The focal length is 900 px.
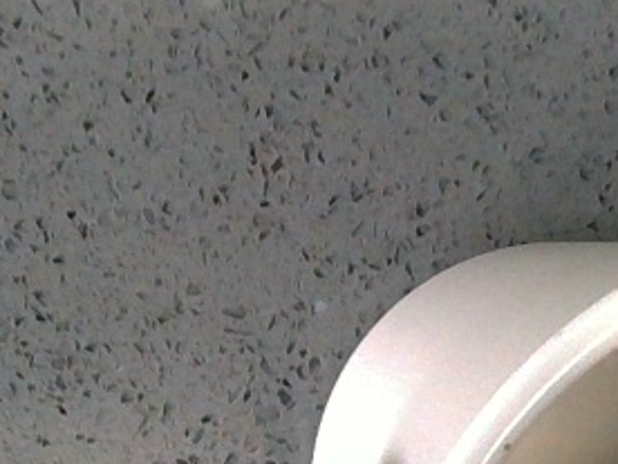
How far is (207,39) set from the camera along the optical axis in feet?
0.561

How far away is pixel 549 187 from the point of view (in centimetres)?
17.5

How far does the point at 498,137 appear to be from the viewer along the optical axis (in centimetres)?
17.4

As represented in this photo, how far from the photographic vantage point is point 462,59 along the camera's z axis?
175mm

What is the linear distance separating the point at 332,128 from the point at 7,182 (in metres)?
0.061

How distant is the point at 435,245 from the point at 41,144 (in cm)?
7.6

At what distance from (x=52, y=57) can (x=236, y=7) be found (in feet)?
0.116

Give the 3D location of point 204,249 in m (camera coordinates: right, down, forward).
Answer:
(-0.020, 0.004, 0.168)

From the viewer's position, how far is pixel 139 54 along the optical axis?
0.170 metres

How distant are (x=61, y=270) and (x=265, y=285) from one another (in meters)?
0.038

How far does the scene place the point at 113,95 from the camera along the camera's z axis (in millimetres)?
169

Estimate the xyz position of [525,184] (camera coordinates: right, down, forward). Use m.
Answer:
(0.041, -0.009, 0.174)

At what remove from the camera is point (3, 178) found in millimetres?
166

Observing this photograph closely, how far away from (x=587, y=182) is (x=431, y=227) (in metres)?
0.032

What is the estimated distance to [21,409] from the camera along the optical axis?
16.3cm

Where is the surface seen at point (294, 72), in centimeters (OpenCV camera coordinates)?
(-0.3, -2.9, 17.2)

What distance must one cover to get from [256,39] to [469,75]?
4.1 cm

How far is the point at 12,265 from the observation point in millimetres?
165
